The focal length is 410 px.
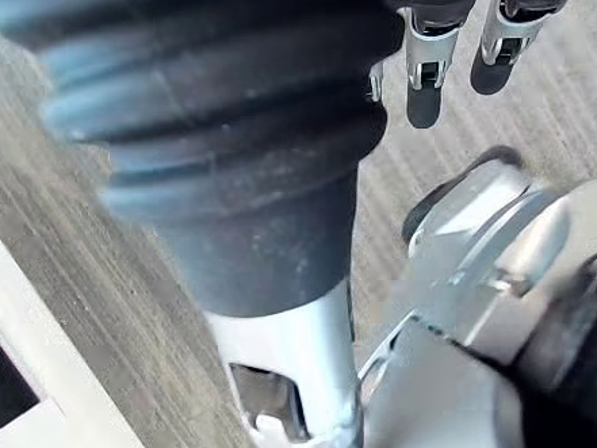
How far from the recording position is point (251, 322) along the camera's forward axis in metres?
0.06

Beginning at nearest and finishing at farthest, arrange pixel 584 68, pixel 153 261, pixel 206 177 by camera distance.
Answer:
1. pixel 206 177
2. pixel 584 68
3. pixel 153 261

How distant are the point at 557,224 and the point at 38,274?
3.099 feet

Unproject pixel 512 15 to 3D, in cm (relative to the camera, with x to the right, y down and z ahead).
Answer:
(8.1, -7.8, 15.1)

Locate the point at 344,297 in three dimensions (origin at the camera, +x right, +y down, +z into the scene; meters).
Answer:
(0.008, 0.012, 0.067)

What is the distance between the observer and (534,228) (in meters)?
0.11

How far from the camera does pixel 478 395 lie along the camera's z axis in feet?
0.27

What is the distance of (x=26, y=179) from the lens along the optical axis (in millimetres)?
791

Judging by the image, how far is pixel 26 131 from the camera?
0.76 meters

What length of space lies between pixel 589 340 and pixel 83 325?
0.91 meters

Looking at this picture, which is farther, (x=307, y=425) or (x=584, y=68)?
(x=584, y=68)

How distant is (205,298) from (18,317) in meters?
0.96

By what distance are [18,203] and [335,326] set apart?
0.93 m

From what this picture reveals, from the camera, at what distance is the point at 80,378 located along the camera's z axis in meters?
0.87

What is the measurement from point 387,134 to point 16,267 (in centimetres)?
79.1

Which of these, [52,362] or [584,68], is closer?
[584,68]

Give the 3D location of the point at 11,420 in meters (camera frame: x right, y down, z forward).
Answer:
(-0.538, 0.370, 0.779)

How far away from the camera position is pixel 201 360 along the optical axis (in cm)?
74.8

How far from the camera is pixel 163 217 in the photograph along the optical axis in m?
0.06

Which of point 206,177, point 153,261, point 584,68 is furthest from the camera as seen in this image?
point 153,261

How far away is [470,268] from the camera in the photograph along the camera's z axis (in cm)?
13.0

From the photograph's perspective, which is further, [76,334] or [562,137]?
[76,334]

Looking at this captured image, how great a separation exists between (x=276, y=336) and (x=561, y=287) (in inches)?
2.95
